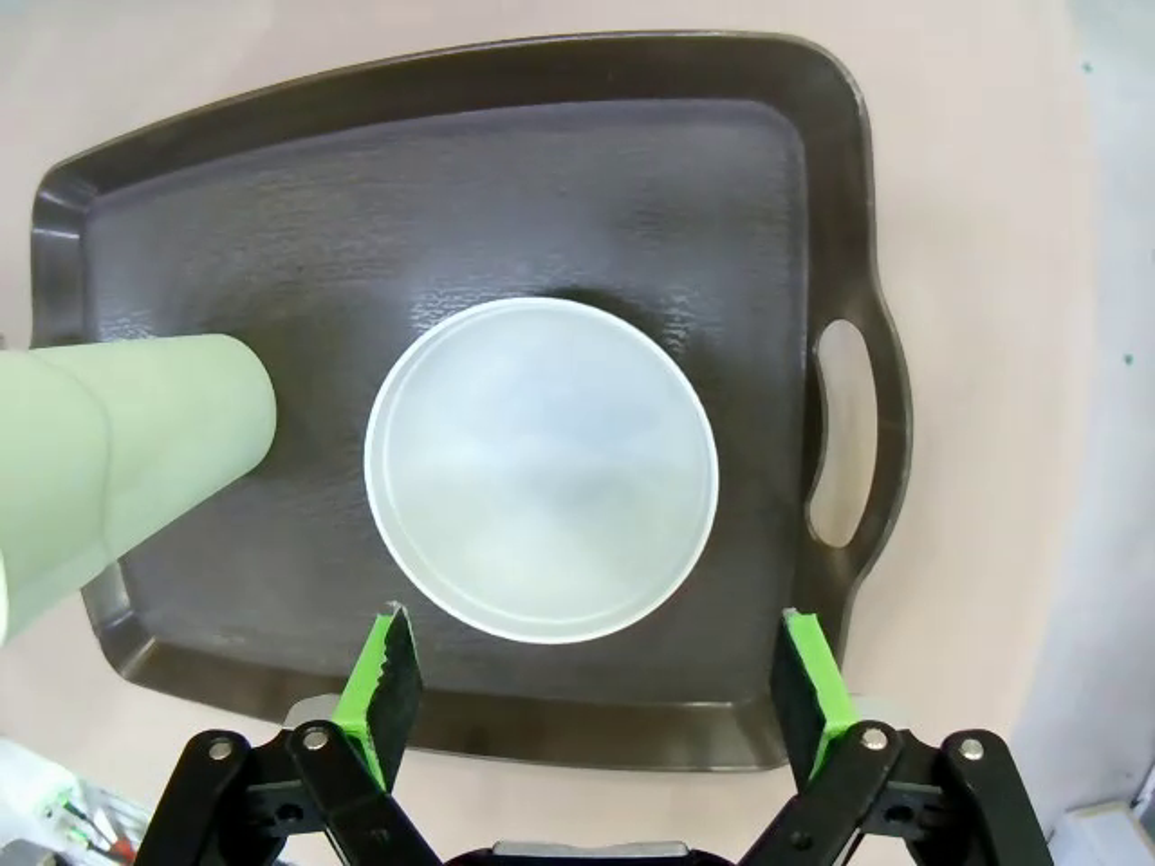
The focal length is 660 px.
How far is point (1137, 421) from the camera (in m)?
1.01
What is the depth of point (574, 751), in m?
0.27
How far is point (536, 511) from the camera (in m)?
0.25
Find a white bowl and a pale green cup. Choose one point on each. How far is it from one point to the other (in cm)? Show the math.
White bowl: at (544, 468), depth ≈ 24.8 cm
Pale green cup: at (118, 471), depth ≈ 16.6 cm
Offset across the image ≈ 12.8 cm
Depth offset = 24.8 − 16.6 = 8.2 cm
Total distance = √(offset across the image² + depth offset²) = √(12.8² + 8.2²) = 15.2 cm
